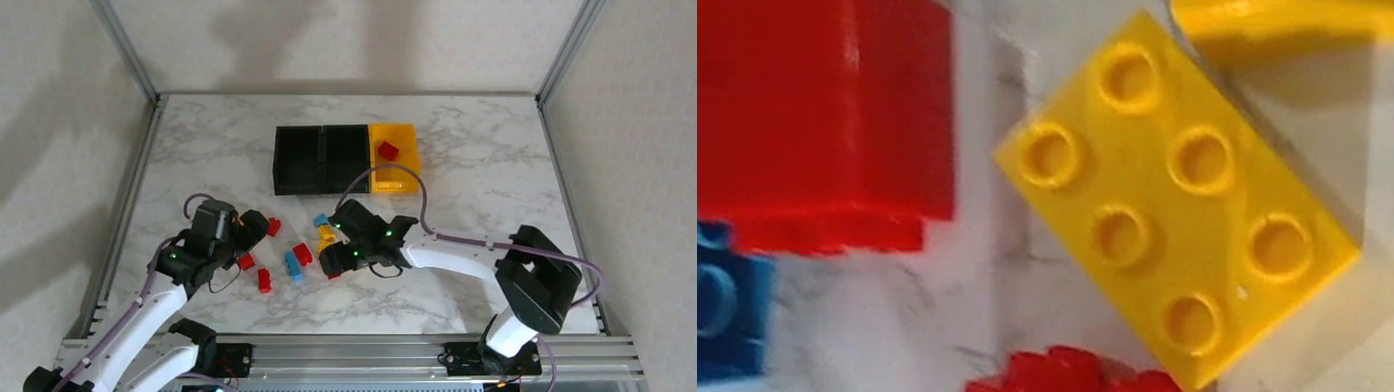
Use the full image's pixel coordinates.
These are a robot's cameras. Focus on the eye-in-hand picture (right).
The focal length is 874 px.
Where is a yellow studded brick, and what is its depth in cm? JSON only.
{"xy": [1175, 200], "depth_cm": 12.4}
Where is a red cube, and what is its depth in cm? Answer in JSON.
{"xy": [817, 98], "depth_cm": 12.9}
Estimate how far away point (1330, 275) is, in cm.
11.8
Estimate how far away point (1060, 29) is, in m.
0.15
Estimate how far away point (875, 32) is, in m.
0.13
